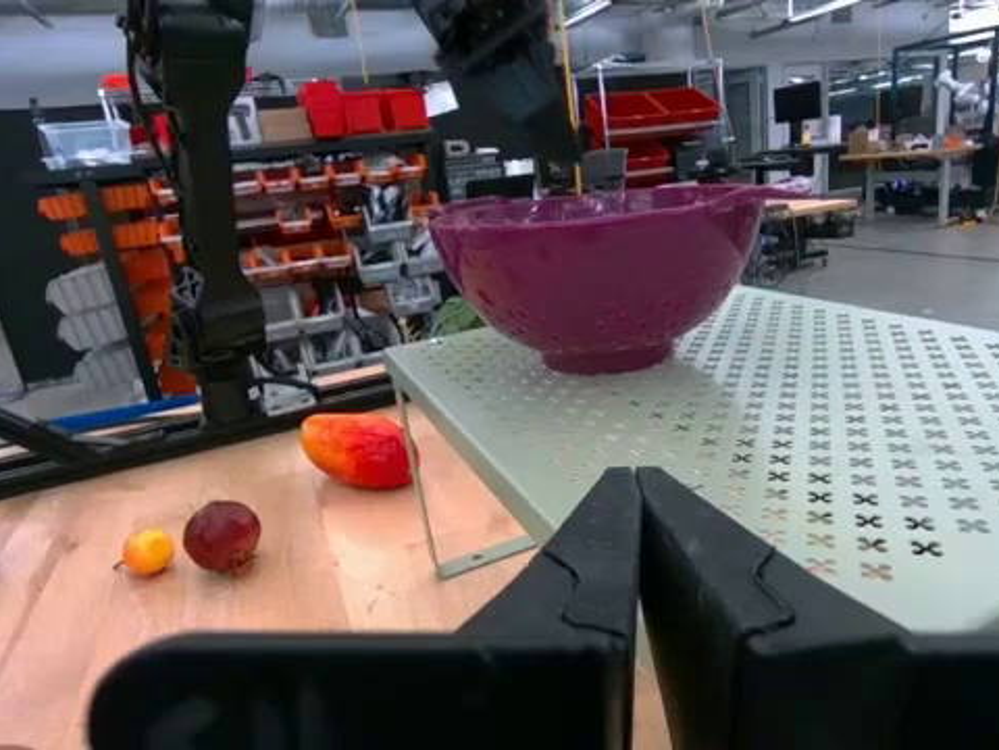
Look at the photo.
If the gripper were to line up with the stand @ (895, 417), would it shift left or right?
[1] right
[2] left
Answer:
1
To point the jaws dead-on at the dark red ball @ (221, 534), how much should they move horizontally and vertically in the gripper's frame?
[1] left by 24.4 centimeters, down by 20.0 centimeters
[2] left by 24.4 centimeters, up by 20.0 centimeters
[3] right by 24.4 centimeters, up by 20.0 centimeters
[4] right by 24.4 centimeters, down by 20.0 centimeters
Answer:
1
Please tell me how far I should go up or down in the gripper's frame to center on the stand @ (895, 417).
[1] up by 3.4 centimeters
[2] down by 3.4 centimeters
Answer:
2
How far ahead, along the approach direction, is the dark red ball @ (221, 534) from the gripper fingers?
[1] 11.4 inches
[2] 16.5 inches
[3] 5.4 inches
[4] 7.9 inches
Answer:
1
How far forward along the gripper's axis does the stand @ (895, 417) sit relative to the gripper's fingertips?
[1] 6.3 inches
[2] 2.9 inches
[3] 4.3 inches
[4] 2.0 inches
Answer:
3
